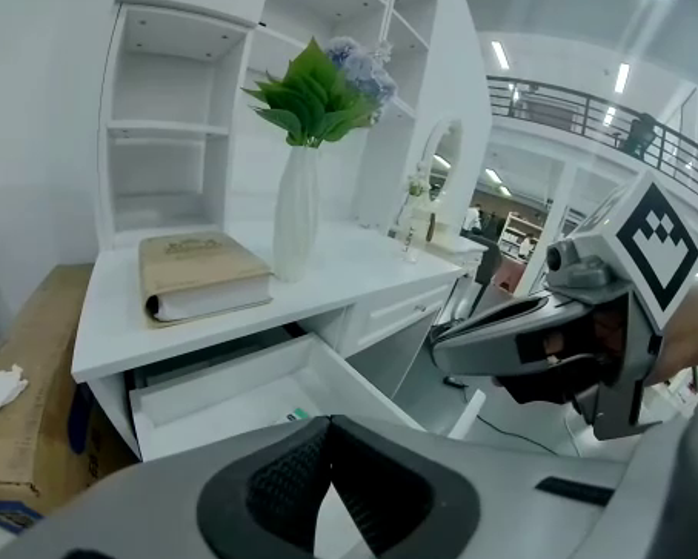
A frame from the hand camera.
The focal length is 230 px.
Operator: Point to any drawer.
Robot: column 212, row 384
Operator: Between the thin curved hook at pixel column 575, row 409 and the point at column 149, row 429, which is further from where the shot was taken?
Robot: I can't tell, because I don't see any thin curved hook.
